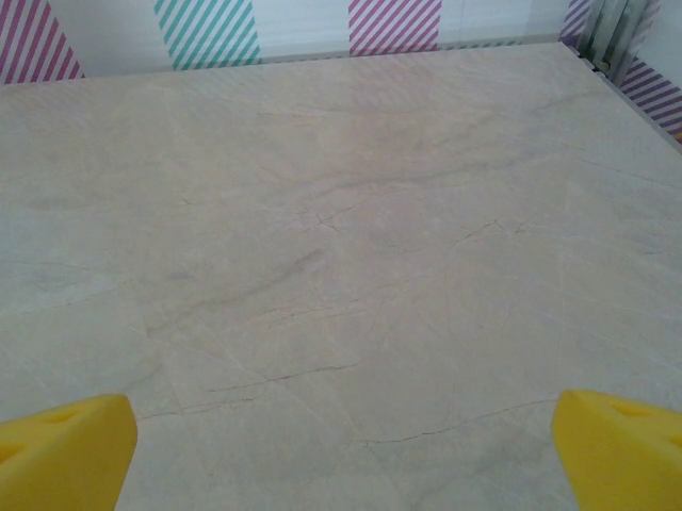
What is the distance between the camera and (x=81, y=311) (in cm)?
21.0

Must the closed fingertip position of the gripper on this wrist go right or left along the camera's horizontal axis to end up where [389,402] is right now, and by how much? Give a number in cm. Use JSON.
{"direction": "right", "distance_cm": 2.1}

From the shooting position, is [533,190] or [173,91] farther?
[173,91]

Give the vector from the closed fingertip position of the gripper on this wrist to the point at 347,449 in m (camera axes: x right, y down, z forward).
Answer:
(0.003, 0.039, 0.068)

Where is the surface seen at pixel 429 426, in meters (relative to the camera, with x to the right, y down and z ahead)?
(0.037, 0.067, 0.165)

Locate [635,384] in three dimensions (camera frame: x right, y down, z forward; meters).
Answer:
(0.125, 0.053, 0.173)

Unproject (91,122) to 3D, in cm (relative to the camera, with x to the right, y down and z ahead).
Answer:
(-19.8, -10.8, 33.5)

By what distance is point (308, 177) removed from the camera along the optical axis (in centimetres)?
27.5

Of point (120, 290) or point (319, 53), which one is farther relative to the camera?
point (319, 53)

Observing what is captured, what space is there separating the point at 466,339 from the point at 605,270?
0.287 feet

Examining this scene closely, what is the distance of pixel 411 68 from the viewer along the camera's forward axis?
0.37 meters

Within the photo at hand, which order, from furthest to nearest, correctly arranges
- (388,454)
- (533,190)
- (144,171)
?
(144,171) → (533,190) → (388,454)

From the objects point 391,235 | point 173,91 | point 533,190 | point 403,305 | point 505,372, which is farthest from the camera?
point 173,91

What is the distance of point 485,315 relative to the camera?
0.650 ft

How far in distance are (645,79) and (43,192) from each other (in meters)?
0.51

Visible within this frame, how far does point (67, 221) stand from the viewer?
25.6cm

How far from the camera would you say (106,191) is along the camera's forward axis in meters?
0.28

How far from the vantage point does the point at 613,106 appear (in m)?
0.32

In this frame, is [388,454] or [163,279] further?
[163,279]

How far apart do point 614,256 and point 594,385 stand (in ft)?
0.27

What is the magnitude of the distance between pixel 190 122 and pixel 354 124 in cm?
13.0

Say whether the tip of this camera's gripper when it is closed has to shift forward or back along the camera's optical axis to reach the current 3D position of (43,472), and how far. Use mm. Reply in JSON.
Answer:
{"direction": "back", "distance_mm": 26}

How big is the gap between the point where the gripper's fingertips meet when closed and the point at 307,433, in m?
0.08

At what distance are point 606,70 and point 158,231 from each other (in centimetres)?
45.2

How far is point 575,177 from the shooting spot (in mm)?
263

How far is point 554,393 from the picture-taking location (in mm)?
172

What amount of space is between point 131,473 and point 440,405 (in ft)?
0.41
